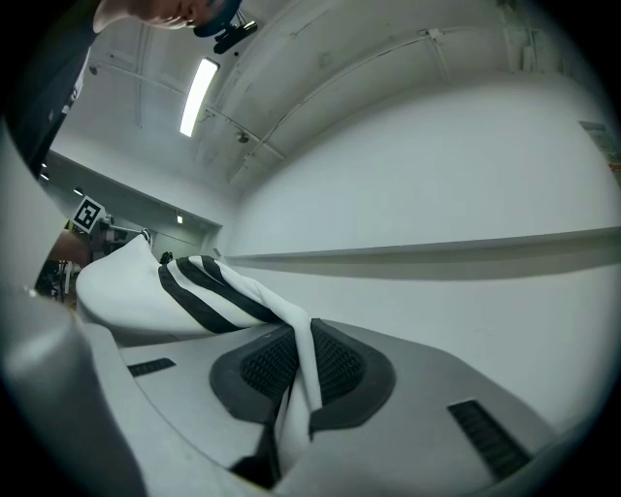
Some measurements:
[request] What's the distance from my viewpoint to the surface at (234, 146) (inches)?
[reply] It's roughly 82.9 inches from the lens.
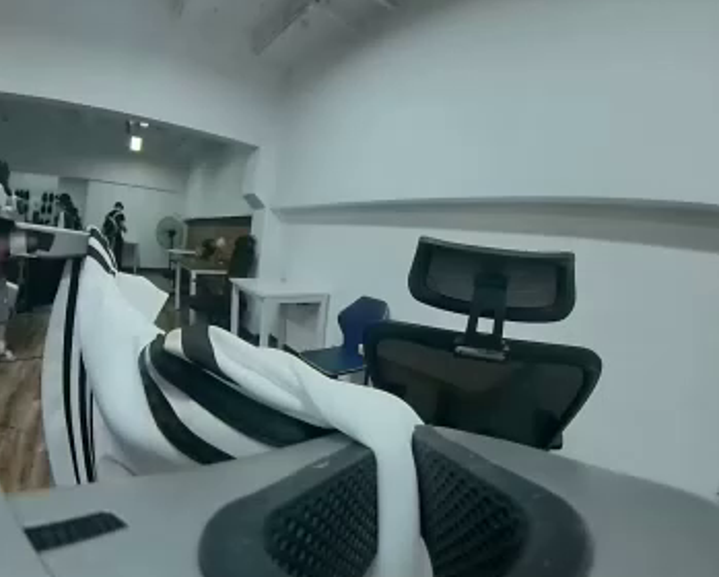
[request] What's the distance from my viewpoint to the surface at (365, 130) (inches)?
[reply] It's roughly 82.9 inches from the lens.
